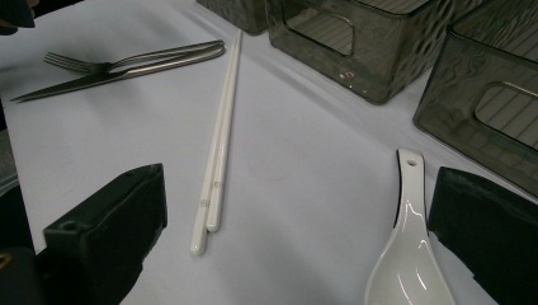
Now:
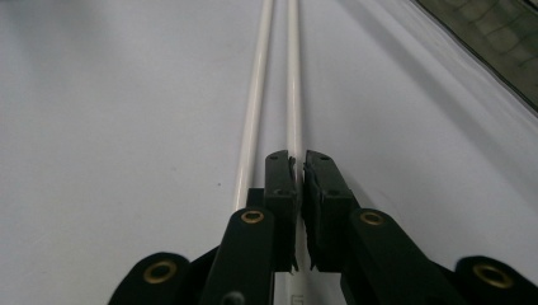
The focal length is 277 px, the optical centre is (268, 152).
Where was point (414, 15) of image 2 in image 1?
[300, 66]
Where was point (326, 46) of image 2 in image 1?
[256, 84]
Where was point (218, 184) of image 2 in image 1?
[200, 150]
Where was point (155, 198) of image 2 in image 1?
[166, 161]
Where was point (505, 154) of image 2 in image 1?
[347, 115]
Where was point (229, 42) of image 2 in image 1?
[205, 90]
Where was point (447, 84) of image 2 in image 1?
[317, 91]
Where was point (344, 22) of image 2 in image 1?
[265, 73]
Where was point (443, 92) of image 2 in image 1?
[315, 95]
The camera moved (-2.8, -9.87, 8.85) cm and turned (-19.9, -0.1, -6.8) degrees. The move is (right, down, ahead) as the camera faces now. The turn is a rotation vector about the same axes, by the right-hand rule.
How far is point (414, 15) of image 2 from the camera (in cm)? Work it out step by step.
Match in image 1: (300, 66)
Lens distortion: small
With the camera's turn undone = (300, 66) rotated by (19.9, 0.1, 6.8) degrees = (325, -52)
Parallax in x = 325 - 414 = -89 px
Pixels from centre = 325 - 268 = 57 px
Depth = (focal length * move right - pixels from centre * move ahead) / parallax = (277 * (-2.8) - 57 * 8.85) / (-89) = (-775.6 - 504.45) / (-89) = -1280.05 / (-89) = 14.4 cm
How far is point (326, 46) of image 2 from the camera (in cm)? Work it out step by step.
Match in image 1: (256, 84)
Lens distortion: small
With the camera's turn undone = (256, 84) rotated by (19.9, 0.1, 6.8) degrees = (270, -34)
Parallax in y = -34 - 46 = -80 px
Pixels from centre = -34 - 152 = -186 px
Depth = (focal length * move down - pixels from centre * move ahead) / parallax = (277 * (-9.87) - (-186) * 8.85) / (-80) = (-2733.99 - (-1646.1)) / (-80) = -1087.89 / (-80) = 13.6 cm
